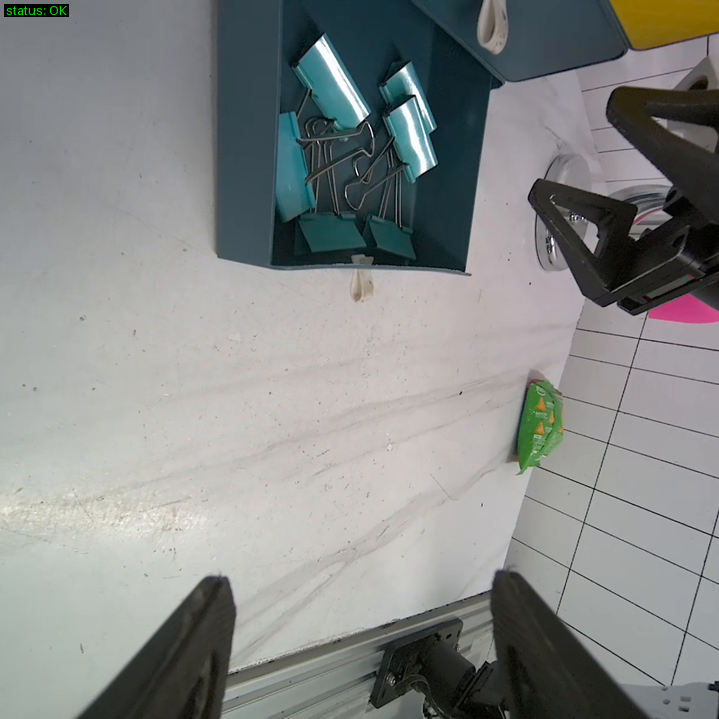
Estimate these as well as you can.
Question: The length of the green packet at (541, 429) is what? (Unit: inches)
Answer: about 5.3 inches

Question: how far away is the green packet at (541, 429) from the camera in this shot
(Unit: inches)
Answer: about 24.9 inches

